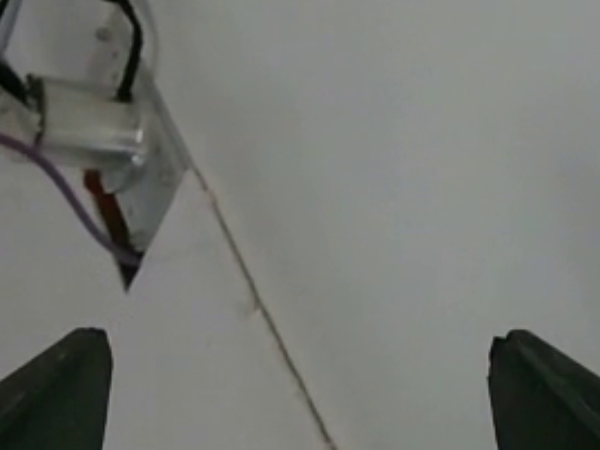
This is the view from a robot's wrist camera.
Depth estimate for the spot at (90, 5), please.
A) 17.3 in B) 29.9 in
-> B)
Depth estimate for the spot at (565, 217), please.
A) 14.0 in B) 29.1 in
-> A)
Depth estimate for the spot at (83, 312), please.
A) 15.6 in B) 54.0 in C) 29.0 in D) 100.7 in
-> C)
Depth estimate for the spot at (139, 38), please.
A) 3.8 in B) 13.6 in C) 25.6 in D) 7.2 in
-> C)
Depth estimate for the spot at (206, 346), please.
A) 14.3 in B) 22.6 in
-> B)
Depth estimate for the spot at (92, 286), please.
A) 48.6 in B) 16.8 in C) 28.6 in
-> C)
